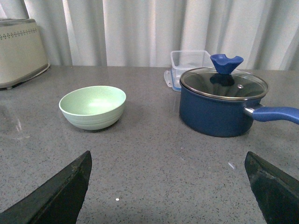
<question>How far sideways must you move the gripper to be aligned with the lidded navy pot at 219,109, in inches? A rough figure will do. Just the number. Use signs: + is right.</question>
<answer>5</answer>
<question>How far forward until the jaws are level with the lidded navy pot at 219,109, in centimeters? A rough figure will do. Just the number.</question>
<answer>22</answer>
